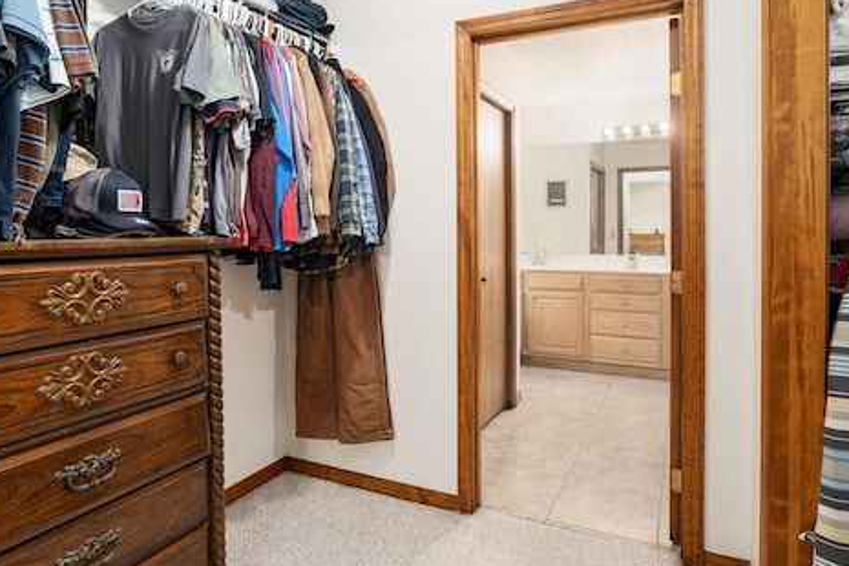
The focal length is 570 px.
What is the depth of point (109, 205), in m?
1.438
